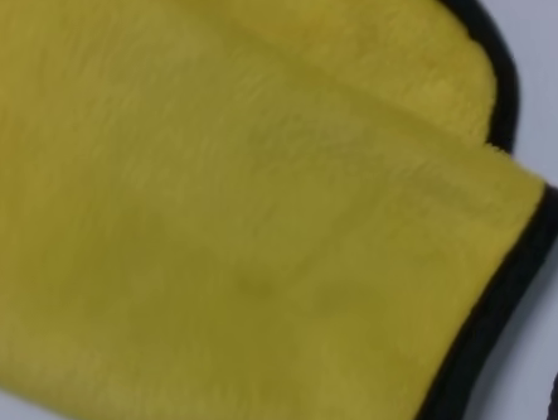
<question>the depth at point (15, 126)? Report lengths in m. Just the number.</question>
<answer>0.216</answer>
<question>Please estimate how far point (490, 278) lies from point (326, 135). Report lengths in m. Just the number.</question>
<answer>0.060</answer>
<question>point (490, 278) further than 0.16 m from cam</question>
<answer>yes</answer>
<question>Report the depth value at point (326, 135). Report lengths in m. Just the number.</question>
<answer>0.219</answer>
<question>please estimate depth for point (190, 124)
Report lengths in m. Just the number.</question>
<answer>0.218</answer>
